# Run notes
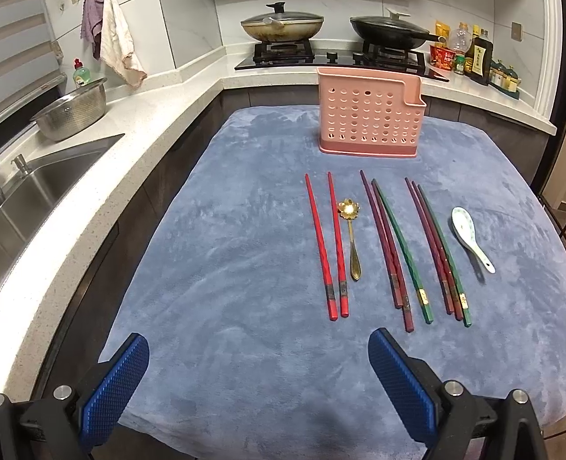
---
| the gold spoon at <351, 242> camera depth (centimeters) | 32.6 |
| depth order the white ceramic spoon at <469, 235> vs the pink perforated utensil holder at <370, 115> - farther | pink perforated utensil holder |
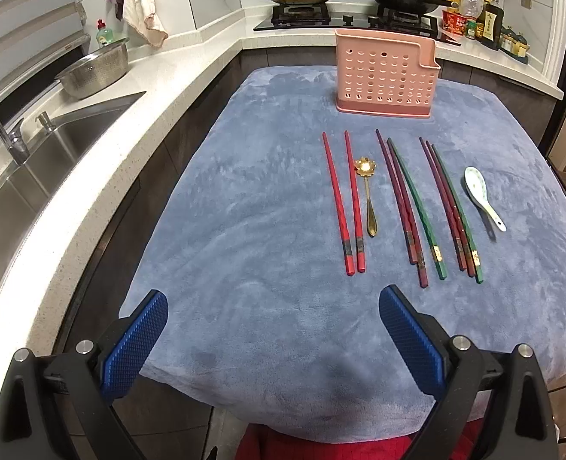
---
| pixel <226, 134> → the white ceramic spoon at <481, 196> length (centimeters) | 41.3 |
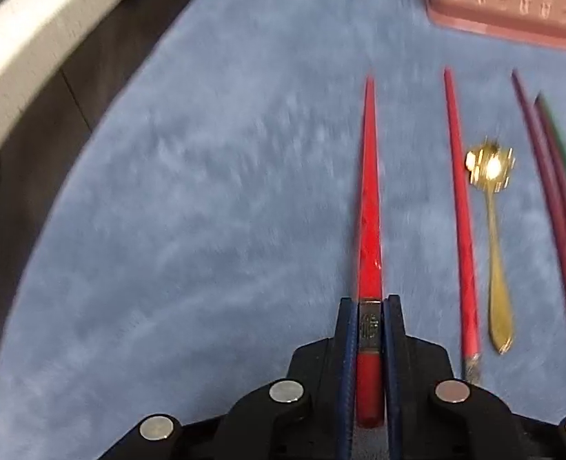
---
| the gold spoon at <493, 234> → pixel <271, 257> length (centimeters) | 11.7 |
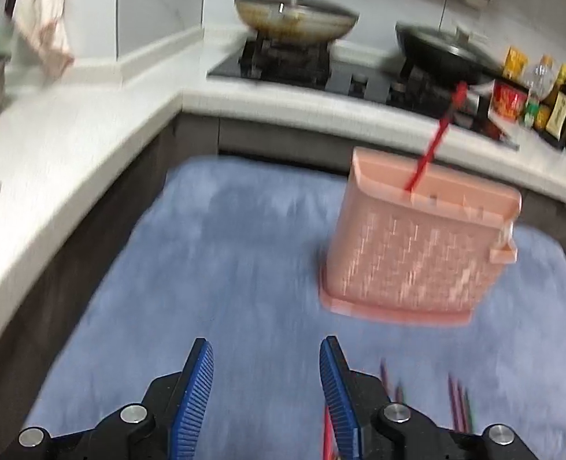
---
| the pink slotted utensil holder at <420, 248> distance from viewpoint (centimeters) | 29.0 |
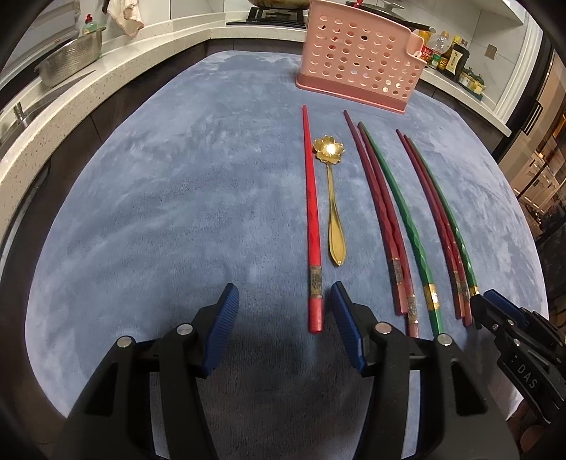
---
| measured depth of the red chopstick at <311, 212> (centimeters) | 15.2 |
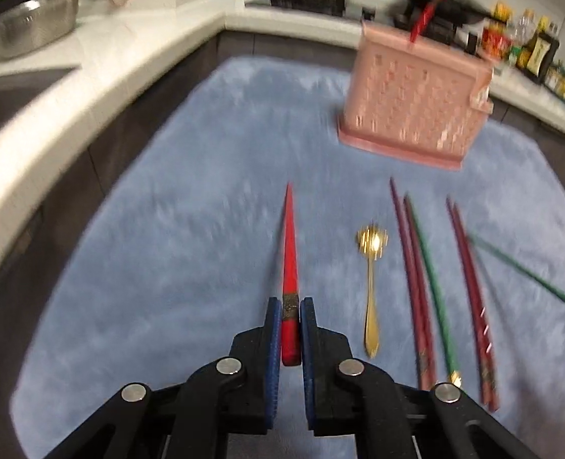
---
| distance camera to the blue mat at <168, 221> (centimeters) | 27.6 |
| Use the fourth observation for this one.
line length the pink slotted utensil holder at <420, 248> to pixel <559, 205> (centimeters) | 71.2 |
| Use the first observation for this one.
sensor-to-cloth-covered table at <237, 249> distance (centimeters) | 32.6 |
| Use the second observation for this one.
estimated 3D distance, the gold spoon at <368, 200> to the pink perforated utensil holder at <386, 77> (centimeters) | 22.7 |
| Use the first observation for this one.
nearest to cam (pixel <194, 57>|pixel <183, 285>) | pixel <183, 285> |
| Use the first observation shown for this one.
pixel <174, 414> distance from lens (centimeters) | 19.6 |
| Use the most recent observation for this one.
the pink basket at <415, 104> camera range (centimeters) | 31.9 |
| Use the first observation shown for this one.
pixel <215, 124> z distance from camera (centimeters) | 76.7 |
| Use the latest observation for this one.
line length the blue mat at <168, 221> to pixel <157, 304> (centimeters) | 8.4 |
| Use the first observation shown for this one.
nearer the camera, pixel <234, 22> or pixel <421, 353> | pixel <421, 353> |
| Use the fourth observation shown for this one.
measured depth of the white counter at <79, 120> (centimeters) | 49.0 |
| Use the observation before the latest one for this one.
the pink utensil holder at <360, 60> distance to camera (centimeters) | 21.6 |
